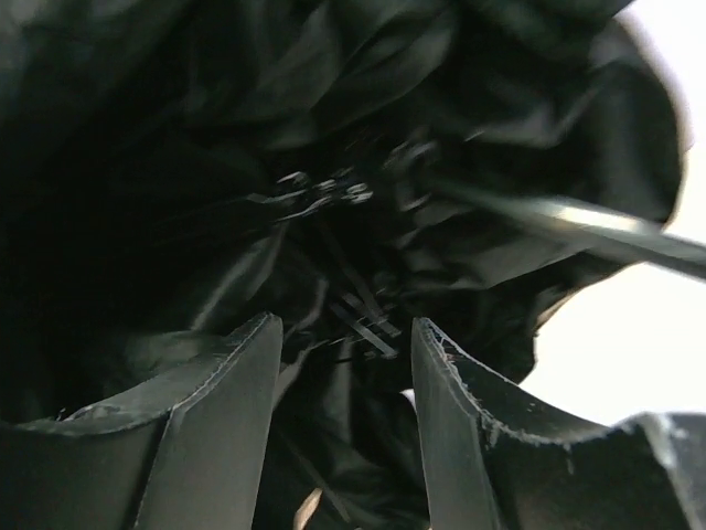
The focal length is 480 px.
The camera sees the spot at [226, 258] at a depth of 6.1 inches.
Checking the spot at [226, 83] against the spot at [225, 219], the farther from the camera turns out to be the spot at [225, 219].
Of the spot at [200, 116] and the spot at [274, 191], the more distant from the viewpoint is the spot at [274, 191].
